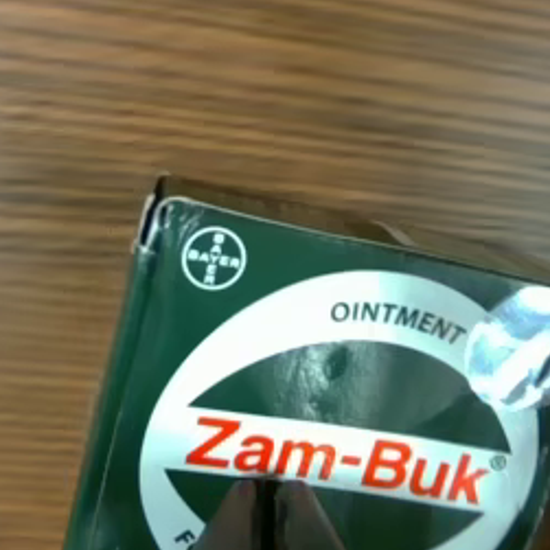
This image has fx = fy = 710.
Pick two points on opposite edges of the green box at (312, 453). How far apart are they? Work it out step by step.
Physical size ≈ 6.7 cm
Edges: (99, 402), (540, 508)
Size in the image = √((540 − 99)² + (508 − 402)²) = 454 px
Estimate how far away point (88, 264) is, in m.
0.108
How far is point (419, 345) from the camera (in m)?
0.099
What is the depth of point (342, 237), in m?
0.096
